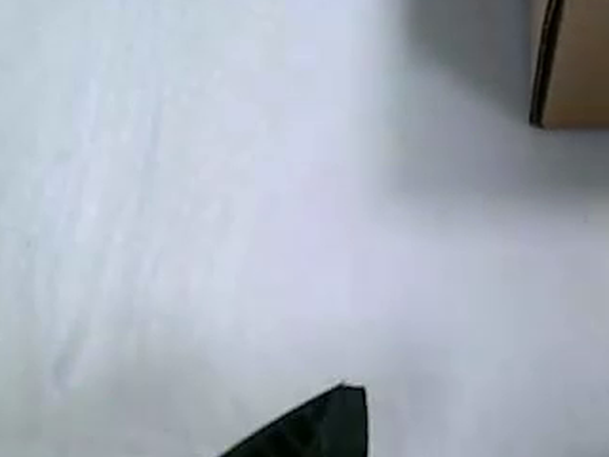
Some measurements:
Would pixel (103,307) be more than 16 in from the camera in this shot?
no
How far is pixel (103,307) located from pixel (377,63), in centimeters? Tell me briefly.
In the real scene, pixel (103,307) and pixel (377,63) are separated by 8.8 cm, point to point.
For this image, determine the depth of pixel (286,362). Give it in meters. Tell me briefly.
Pixel (286,362) lies at roughly 0.188 m from the camera.
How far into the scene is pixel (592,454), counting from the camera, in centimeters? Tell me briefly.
The estimated depth of pixel (592,454) from the camera is 16.9 cm.
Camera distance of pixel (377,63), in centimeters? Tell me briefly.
From where the picture was taken, pixel (377,63) is about 21.7 cm away.
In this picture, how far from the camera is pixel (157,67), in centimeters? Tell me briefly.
In this image, the depth of pixel (157,67) is roughly 22.6 cm.
